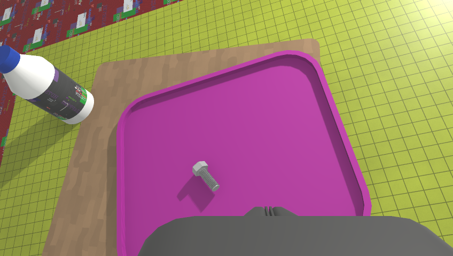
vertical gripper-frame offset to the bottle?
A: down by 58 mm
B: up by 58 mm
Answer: B
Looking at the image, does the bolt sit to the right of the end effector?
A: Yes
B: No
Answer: B
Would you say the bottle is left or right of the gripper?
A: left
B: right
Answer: A
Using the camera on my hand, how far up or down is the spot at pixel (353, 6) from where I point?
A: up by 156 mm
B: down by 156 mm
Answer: A
